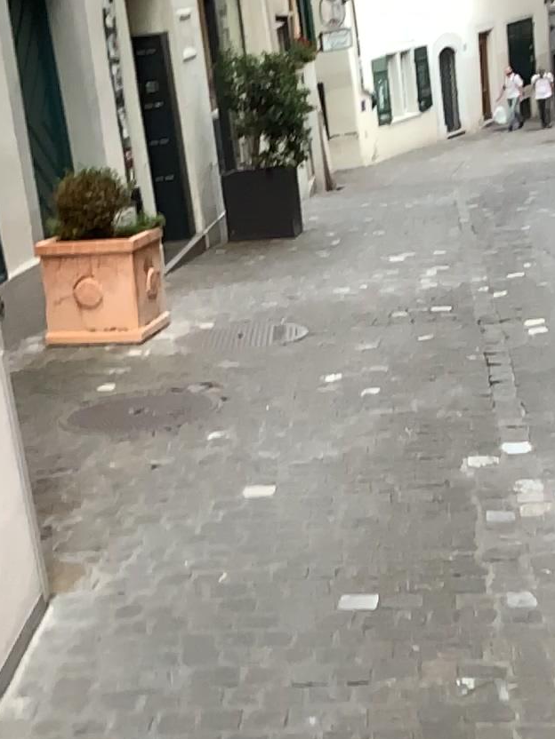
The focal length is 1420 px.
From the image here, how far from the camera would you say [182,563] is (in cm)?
405

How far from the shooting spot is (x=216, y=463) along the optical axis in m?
4.97

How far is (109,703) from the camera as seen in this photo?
3.22 meters

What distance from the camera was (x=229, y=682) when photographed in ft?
10.7

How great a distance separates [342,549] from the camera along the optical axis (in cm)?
405
